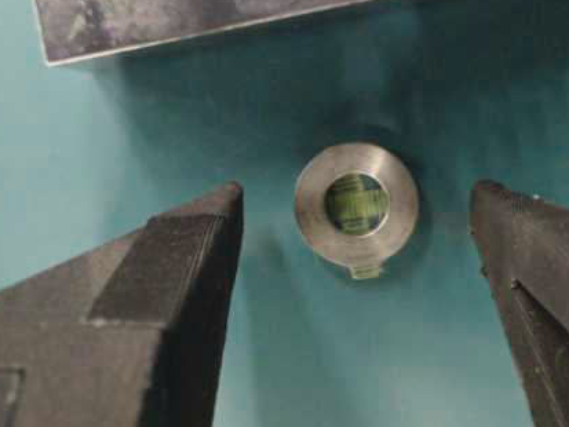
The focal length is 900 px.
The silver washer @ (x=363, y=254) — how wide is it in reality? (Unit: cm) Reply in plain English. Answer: That'd be about 2.4 cm.
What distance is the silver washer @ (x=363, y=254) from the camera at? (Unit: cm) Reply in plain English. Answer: The camera is 17.6 cm from the silver washer @ (x=363, y=254).
